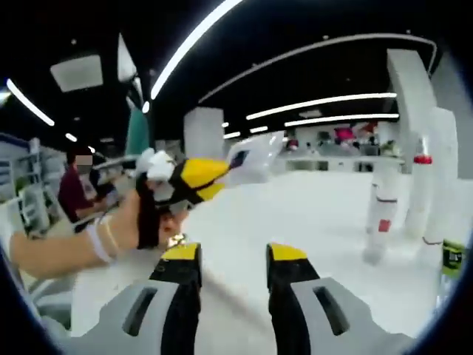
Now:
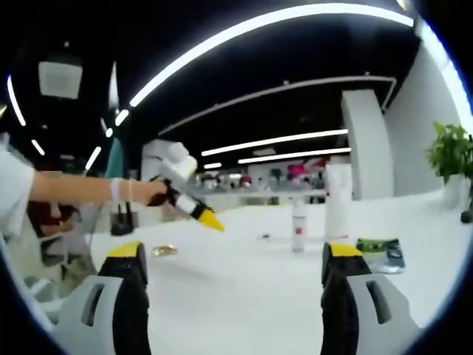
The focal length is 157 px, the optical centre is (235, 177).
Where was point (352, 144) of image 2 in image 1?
[401, 109]
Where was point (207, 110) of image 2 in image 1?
[245, 72]
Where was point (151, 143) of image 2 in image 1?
[192, 111]
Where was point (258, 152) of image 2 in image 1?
[304, 114]
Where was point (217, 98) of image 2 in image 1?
[254, 58]
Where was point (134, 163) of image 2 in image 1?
[176, 133]
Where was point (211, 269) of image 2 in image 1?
[225, 290]
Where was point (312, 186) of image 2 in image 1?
[361, 151]
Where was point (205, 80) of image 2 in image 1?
[237, 41]
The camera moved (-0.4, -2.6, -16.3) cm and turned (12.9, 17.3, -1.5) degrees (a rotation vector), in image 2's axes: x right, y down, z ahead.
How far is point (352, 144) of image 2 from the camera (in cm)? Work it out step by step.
In image 1: (401, 109)
Lens distortion: too large to triangulate
Depth ≈ 230.0 cm
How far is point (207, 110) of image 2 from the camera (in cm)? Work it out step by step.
In image 1: (245, 72)
Lens distortion: too large to triangulate
Depth ≈ 338.5 cm
